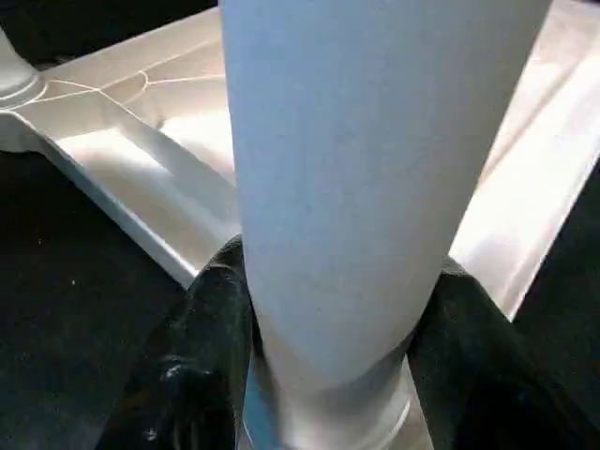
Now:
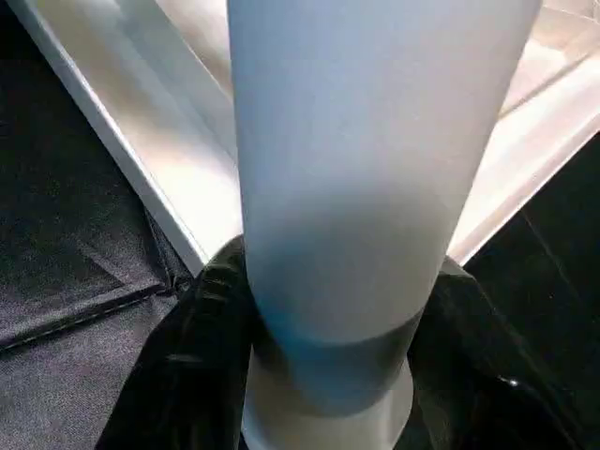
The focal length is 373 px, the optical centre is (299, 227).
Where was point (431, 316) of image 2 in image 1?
on the gripper
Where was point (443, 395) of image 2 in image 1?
on the gripper
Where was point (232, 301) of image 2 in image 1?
on the gripper
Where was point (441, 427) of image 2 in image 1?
on the gripper
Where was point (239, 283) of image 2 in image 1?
on the gripper
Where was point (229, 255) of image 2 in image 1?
on the gripper
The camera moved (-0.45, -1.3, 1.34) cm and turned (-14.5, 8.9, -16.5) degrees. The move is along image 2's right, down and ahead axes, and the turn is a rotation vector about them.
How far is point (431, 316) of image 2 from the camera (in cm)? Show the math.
Match in image 1: it moves with the camera, so can't triangulate
Estimated depth ≈ 7.9 cm
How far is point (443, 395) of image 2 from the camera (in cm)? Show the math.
Match in image 1: it moves with the camera, so can't triangulate
Estimated depth ≈ 7.4 cm
